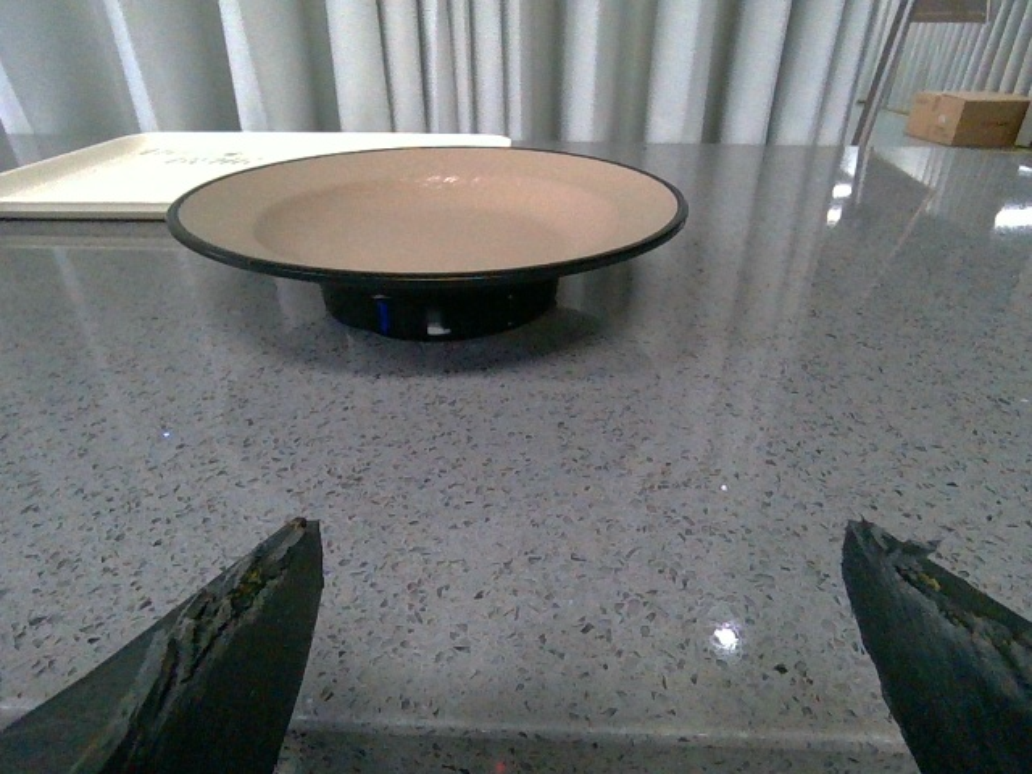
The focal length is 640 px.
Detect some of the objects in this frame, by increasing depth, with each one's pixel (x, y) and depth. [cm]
cream rectangular tray: [137, 176], 52.8 cm
white curtain: [736, 71], 67.2 cm

